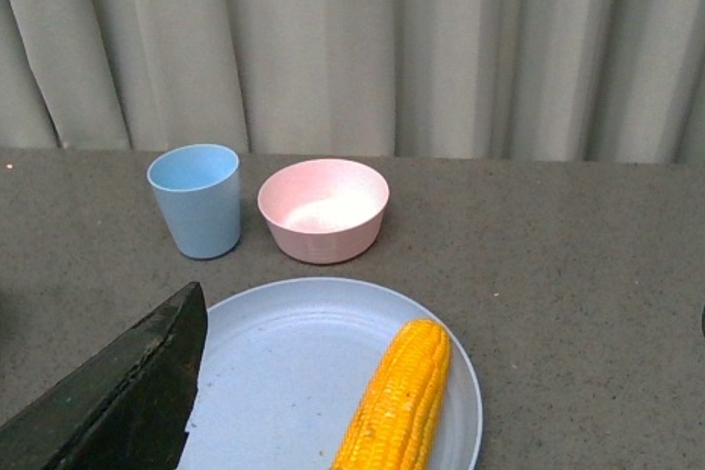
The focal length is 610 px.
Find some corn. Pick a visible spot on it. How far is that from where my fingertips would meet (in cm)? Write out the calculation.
Where the fingertips would meet: at (440, 297), depth: about 10.0 cm
Corn: at (390, 419), depth: about 34.8 cm
Ahead = object depth - fingertip depth = 34.8 - 10.0 = 24.8 cm
Right of the fingertips: about -1.0 cm
Down from the fingertips: about 12.6 cm
Total distance = sqrt(ahead^2 + right^2 + down^2) = sqrt(24.8^2 + (-1.0)^2 + 12.6^2) = 27.8 cm
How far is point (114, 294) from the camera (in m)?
0.511
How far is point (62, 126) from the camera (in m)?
0.706
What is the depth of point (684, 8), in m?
0.612
